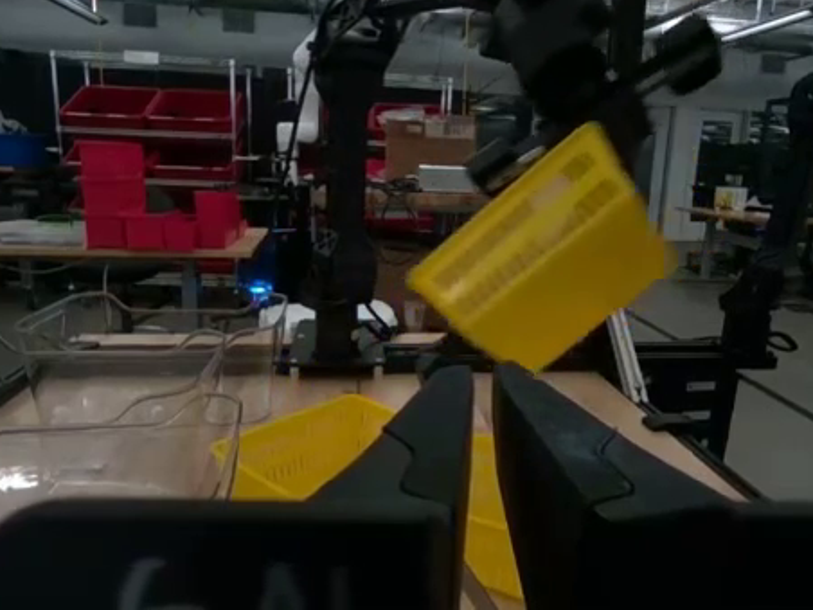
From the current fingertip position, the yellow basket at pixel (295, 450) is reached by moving 12.8 cm left, 23.2 cm down and 30.8 cm forward.
